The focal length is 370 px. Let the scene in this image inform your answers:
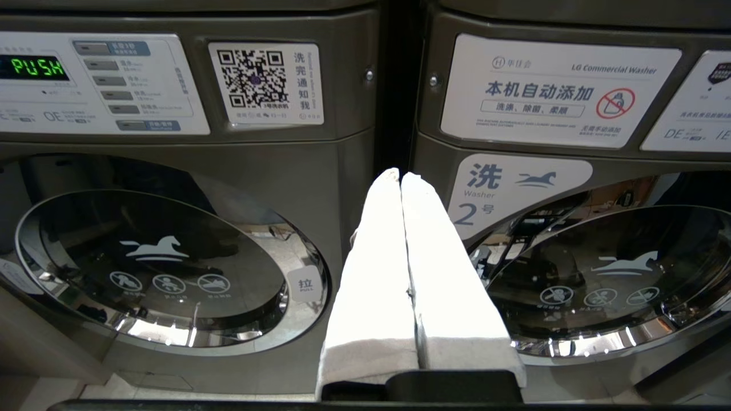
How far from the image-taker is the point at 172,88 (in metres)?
0.358

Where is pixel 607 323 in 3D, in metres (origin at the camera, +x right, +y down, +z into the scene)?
(0.446, 0.215, 0.695)

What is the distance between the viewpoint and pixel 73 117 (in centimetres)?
37.8

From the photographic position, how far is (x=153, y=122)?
38.4 cm

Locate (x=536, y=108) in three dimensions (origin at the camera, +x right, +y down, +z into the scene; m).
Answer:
(0.166, -0.099, 0.371)

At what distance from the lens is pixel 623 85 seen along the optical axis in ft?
1.143

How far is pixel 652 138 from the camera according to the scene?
0.385m

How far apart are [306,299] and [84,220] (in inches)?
13.95

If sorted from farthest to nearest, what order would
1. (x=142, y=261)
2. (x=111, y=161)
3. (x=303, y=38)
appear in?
1. (x=142, y=261)
2. (x=111, y=161)
3. (x=303, y=38)

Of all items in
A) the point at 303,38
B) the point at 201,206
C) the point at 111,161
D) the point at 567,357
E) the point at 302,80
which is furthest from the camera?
the point at 567,357

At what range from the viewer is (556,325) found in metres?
0.710

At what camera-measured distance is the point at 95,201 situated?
1.661ft

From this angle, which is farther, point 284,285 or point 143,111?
point 284,285

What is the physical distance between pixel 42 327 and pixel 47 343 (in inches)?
2.34

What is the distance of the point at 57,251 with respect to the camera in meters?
0.589

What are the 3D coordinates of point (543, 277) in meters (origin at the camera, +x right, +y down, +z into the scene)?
(0.283, 0.112, 0.606)

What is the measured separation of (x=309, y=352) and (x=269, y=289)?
252 mm

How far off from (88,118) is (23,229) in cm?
29.5

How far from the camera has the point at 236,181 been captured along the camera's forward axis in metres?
0.452

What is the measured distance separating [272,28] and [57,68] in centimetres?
20.5

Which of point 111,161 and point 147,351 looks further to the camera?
point 147,351

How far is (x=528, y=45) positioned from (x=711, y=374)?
996 millimetres
